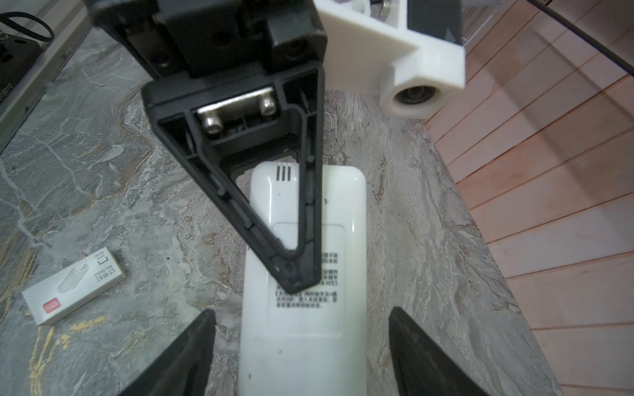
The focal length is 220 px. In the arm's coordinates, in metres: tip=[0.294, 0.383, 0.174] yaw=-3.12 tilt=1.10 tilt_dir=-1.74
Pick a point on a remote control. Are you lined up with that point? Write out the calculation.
Remote control: at (302, 343)
Going straight down, the gripper lands at: (298, 320)
Offset right in the image ≈ 0.000 m
Offset up in the image ≈ -0.008 m
Image right, in the arm's axes = (cos(yaw), sin(yaw)) = (cos(-3.12), sin(-3.12)) = (-1.000, -0.022)
Image up, in the arm's axes = (-sin(yaw), cos(yaw)) = (0.022, -1.000)
Move = offset right × image right + offset up × image up = 0.000 × (-1.000, -0.022) + (-0.008) × (0.022, -1.000) = (0.000, 0.008) m
New position = tip + move = (0.294, 0.383) + (0.000, 0.008) = (0.294, 0.391) m
Distance to move = √(0.000² + 0.008²) = 0.008 m
Lined up (within 0.02 m)? 0.008 < 0.02, so yes
